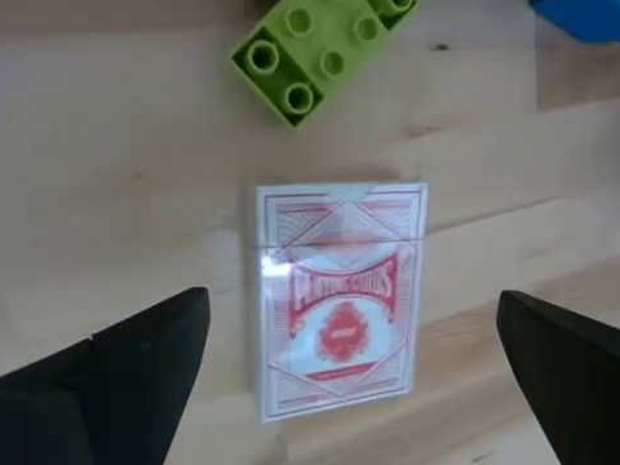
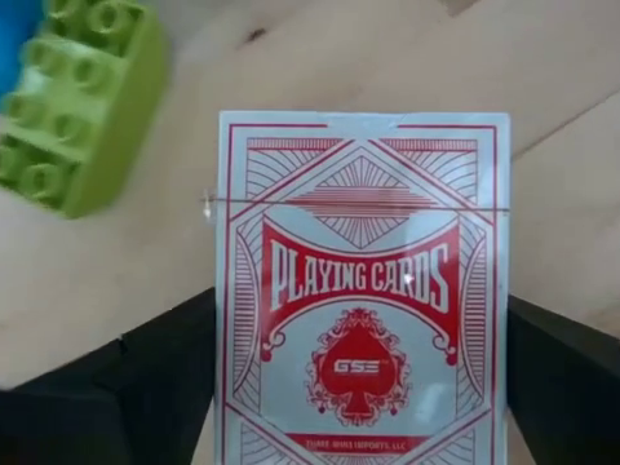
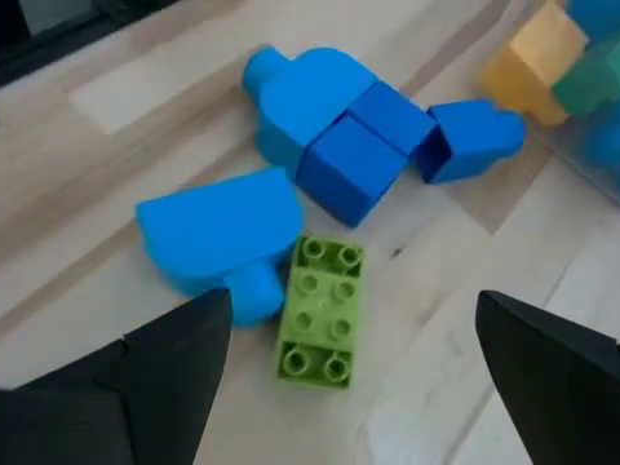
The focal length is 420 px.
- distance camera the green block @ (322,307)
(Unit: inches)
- approx. 6.9 inches
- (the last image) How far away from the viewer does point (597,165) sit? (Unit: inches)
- approx. 9.9 inches
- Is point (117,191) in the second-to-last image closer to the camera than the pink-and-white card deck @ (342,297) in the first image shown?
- yes
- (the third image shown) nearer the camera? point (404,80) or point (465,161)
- point (465,161)
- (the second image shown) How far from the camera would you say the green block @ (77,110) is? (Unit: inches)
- approx. 4.6 inches
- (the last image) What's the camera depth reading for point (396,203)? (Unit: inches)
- approx. 9.0 inches
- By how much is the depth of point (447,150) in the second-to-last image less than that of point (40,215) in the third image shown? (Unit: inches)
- 4.0 inches
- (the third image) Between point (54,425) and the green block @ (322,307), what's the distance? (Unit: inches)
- approx. 5.3 inches
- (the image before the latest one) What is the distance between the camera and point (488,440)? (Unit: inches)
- approx. 3.5 inches
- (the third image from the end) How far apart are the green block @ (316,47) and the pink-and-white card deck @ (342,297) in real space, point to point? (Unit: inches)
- approx. 3.9 inches
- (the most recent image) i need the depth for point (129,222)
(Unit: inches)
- approx. 7.7 inches
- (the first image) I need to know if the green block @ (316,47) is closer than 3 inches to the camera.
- no
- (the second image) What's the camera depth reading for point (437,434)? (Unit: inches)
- approx. 3.5 inches
